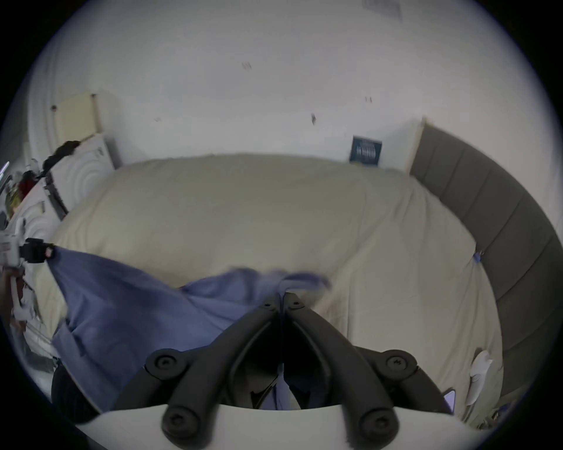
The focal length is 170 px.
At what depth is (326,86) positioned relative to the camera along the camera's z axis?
24.02 inches

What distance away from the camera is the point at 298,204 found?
469 mm

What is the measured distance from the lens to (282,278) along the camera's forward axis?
0.294 metres

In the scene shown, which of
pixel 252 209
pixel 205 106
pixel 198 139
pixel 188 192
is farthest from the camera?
pixel 198 139

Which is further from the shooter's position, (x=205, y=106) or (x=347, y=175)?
(x=205, y=106)

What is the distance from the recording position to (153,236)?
1.182 ft

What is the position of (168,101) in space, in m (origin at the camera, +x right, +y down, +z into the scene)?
(-0.700, -0.766, 0.675)

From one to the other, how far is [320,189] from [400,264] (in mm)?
336

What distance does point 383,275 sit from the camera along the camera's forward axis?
293mm

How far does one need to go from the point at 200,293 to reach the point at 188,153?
100.9 cm

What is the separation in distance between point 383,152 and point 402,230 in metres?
0.645

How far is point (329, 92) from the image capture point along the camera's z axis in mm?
630

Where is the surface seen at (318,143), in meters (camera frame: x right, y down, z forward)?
(0.200, -0.446, 0.824)

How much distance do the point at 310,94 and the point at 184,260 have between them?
87.3 centimetres

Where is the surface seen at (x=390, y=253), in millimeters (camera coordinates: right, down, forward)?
(252, 66, 330)

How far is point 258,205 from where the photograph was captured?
0.464 meters

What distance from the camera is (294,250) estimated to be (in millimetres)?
345

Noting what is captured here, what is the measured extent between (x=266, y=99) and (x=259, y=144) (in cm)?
25.6

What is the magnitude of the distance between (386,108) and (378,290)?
2.947 ft

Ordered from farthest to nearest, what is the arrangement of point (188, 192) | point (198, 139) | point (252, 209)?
1. point (198, 139)
2. point (188, 192)
3. point (252, 209)

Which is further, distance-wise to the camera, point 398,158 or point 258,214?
point 398,158

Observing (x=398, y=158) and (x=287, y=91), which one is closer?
(x=287, y=91)

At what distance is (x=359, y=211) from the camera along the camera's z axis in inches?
17.63
